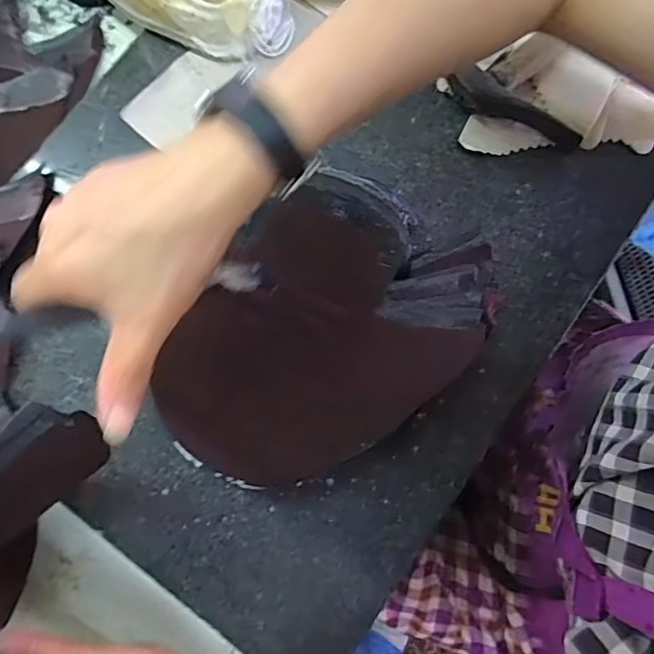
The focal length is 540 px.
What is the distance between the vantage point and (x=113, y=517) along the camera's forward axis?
0.37 metres

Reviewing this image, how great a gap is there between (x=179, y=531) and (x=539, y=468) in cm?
29.2

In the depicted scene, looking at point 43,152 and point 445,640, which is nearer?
point 43,152

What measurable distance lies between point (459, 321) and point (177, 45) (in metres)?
0.30

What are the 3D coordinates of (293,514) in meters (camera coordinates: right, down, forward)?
(-0.023, 0.125, 0.363)

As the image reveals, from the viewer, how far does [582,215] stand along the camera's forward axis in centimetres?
39.3

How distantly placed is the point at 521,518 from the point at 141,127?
0.44m

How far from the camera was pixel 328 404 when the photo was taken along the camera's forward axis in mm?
345

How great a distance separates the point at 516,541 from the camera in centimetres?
45.8

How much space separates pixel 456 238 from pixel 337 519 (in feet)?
0.70

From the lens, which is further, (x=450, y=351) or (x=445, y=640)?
(x=445, y=640)

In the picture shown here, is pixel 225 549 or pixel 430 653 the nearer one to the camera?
pixel 225 549

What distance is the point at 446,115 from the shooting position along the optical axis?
1.333ft

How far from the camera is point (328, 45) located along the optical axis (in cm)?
23.3

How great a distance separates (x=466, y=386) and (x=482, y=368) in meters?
0.02

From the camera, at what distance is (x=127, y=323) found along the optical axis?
22.9cm

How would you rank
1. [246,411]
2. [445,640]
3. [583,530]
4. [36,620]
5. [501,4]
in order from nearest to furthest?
1. [501,4]
2. [583,530]
3. [246,411]
4. [36,620]
5. [445,640]

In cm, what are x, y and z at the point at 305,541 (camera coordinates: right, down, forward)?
(-1.5, 14.2, 36.0)

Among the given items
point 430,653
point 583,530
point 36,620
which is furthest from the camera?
point 430,653

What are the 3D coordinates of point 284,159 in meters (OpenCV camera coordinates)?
(-0.017, -0.069, 0.225)

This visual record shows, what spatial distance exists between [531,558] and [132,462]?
0.33m

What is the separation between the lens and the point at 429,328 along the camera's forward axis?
13.58 inches

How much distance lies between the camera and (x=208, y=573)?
0.36 meters
